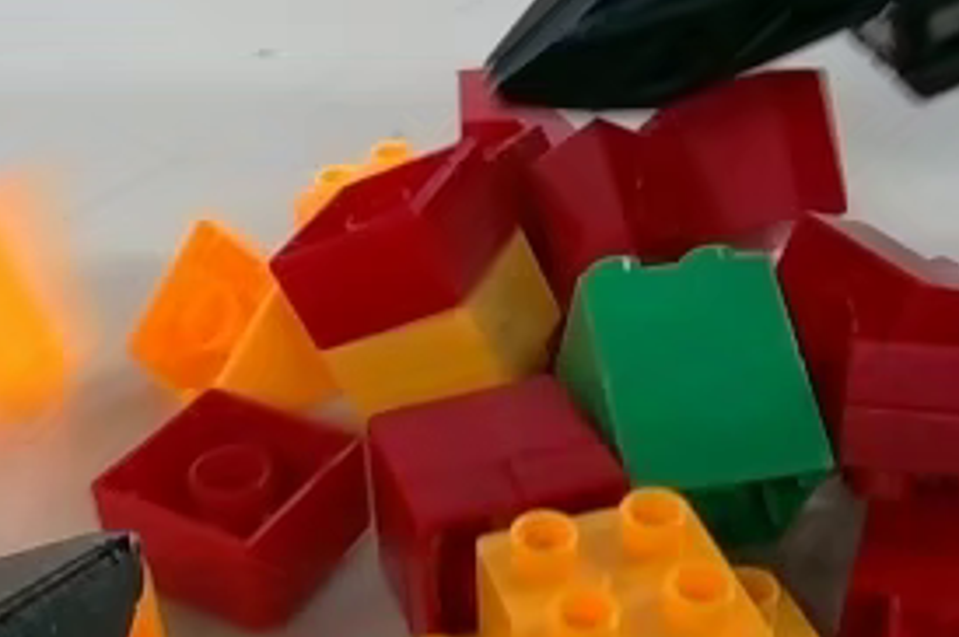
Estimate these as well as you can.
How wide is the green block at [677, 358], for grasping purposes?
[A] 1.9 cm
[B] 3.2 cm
B
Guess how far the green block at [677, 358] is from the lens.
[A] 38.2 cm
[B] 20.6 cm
B
